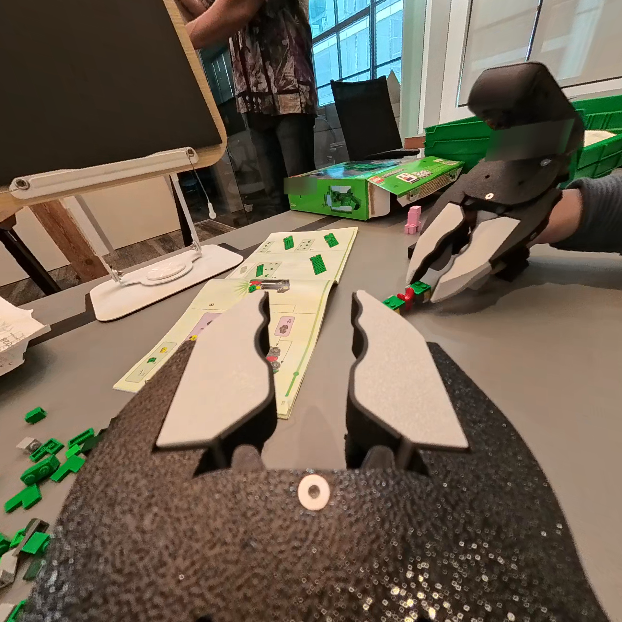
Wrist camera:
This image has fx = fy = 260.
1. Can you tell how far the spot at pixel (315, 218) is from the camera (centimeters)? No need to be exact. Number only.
60
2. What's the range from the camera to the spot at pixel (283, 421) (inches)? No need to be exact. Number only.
7
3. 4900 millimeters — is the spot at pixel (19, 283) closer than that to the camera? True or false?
true
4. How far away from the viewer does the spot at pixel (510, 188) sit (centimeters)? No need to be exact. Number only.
22
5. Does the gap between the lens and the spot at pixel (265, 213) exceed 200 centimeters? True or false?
true
